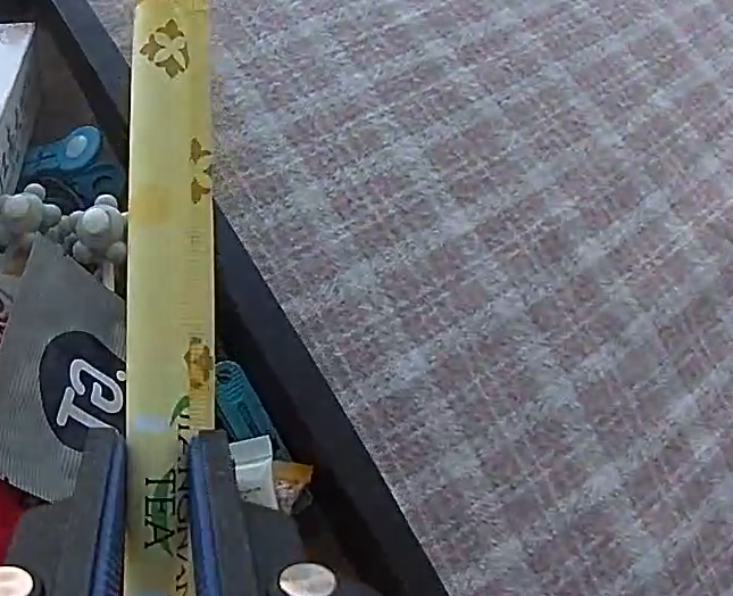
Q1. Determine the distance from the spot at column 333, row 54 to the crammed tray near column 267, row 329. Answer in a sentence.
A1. The spot at column 333, row 54 and the crammed tray near column 267, row 329 sit about 0.161m from each other.

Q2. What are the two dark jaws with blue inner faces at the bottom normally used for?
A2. Gripping and holding objects

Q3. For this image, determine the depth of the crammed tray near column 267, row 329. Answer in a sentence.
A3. Seen from the camera, the crammed tray near column 267, row 329 lies at a depth of 0.203m.

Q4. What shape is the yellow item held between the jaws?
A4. Long, narrow and straight-sided

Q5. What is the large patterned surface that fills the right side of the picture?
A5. It looks like a carpet or piece of fabric with a pink and pale grey plaid pattern.

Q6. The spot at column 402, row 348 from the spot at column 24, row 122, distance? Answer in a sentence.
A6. The segment joining the spot at column 402, row 348 and the spot at column 24, row 122 has a length of 0.166m.

